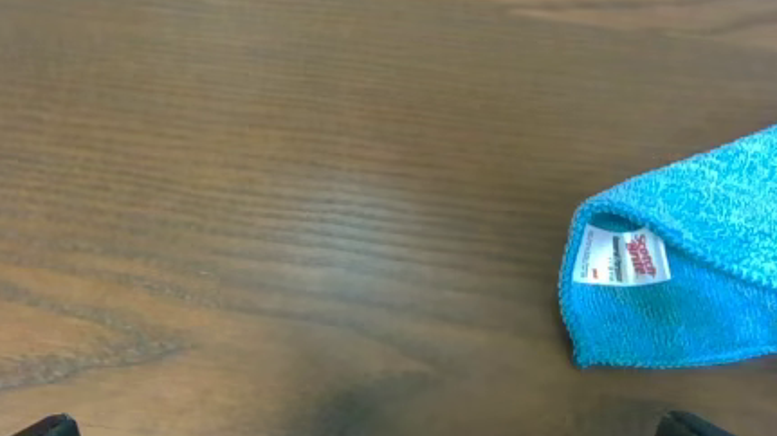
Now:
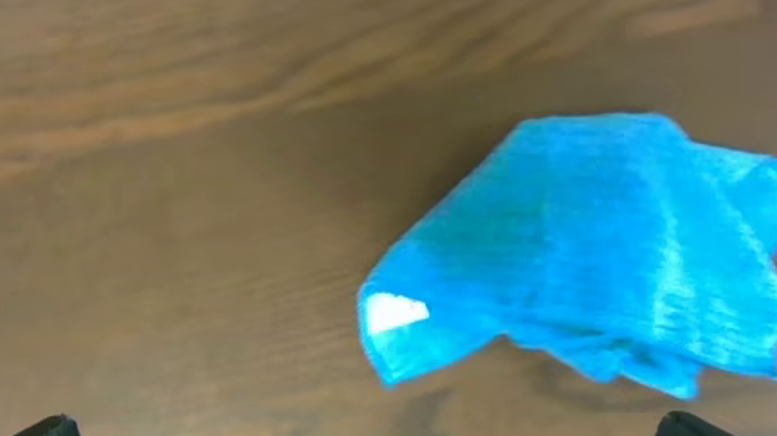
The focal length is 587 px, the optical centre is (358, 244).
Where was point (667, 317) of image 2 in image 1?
out of view
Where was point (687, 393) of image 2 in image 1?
out of view
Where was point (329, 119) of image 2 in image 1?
[562, 35]
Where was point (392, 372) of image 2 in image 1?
[590, 345]
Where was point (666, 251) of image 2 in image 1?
out of view
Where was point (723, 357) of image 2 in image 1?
out of view
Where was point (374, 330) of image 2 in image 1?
[577, 278]
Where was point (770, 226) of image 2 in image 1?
out of view
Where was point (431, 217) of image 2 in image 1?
[691, 162]
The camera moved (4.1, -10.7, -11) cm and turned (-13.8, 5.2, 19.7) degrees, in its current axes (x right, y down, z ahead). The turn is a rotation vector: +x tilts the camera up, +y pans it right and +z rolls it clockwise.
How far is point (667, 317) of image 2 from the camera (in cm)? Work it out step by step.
Match in image 1: out of view, so can't triangulate
Depth by eye: about 29.7 cm
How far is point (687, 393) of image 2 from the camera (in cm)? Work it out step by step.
Match in image 1: out of view, so can't triangulate
Depth by eye: about 30.1 cm
